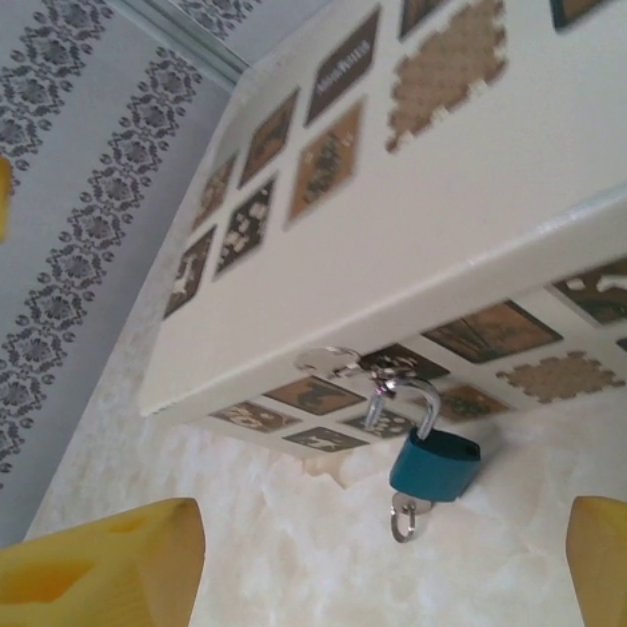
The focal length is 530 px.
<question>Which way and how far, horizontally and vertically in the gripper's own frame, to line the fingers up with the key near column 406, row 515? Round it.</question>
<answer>1 centimetre to the right and 8 centimetres down</answer>
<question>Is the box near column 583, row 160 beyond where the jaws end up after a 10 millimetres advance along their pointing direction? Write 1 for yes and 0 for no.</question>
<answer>1</answer>
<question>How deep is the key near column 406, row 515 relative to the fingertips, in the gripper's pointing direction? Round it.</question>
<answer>8 centimetres</answer>
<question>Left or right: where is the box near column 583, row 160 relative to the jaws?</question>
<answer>right</answer>
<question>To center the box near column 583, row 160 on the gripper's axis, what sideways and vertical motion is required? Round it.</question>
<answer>3 centimetres to the right and 6 centimetres up</answer>
